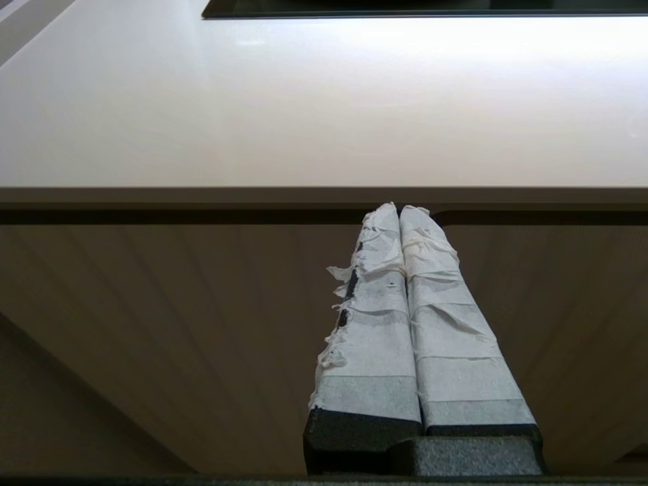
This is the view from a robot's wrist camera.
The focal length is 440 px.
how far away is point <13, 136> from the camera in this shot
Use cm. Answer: 37 cm.
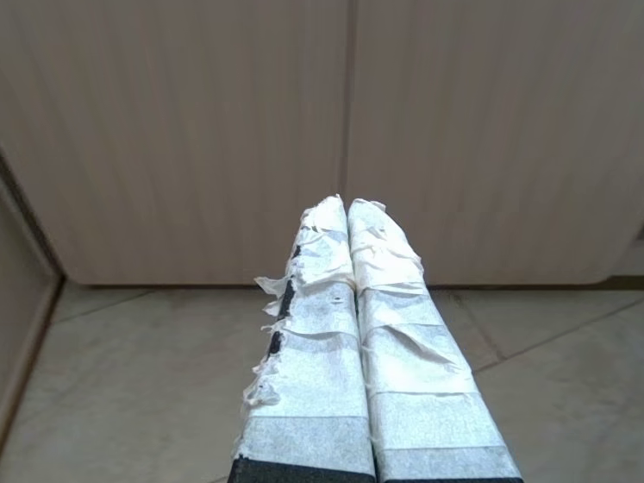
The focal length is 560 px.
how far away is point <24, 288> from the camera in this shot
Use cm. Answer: 82 cm.
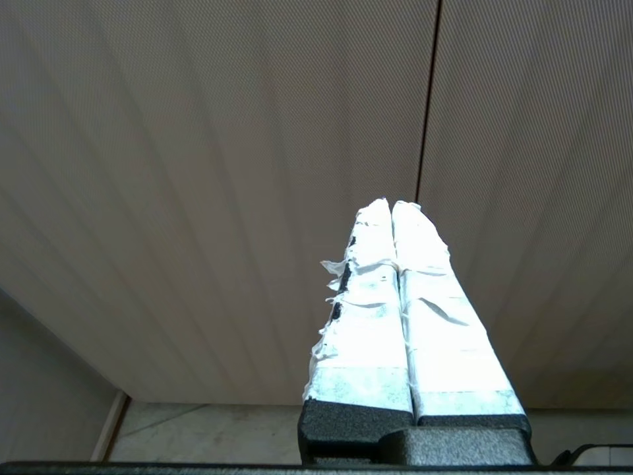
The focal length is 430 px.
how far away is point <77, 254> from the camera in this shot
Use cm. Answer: 42 cm.
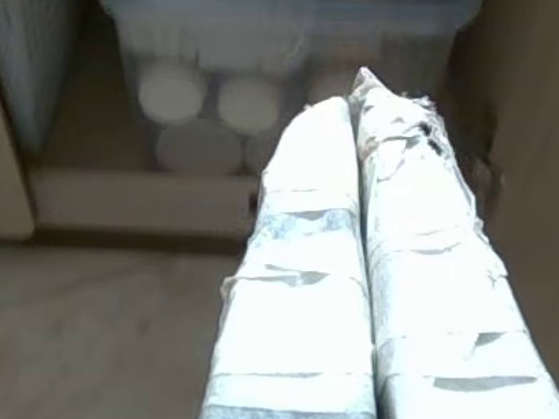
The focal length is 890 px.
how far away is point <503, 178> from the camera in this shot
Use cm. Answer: 67 cm.
